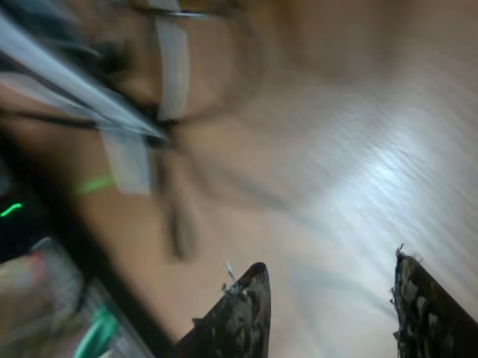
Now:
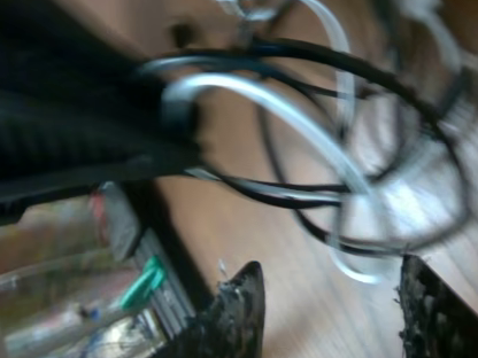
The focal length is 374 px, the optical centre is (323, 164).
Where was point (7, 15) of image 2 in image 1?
moved
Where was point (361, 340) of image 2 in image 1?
[306, 352]
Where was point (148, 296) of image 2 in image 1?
[105, 347]
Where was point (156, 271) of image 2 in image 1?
[106, 321]
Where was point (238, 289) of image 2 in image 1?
on the gripper
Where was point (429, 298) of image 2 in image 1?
on the gripper
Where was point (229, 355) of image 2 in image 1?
on the gripper
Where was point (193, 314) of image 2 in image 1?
out of view
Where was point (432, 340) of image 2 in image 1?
on the gripper
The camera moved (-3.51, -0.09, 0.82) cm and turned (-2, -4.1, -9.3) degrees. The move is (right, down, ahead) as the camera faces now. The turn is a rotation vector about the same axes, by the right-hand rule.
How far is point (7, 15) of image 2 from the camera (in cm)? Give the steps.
Match in image 1: it moved, so can't triangulate
Estimated depth ≈ 8.7 cm
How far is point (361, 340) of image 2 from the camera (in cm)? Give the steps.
Match in image 1: (306, 352)
Lens distortion: small
With the camera's turn undone = (306, 352) rotated by (2, 4.1, 9.3) degrees = (304, 332)
Parallax in x = 304 − 361 = -57 px
Pixels from centre = 304 − 323 = -19 px
Depth = (focal length × move right − pixels from centre × move ahead) ÷ parallax = (374 × (-3.51) − (-19) × 0.82) ÷ (-57) = (-1312.74 − (-15.58)) ÷ (-57) = -1297.16 ÷ (-57) = 22.8 cm
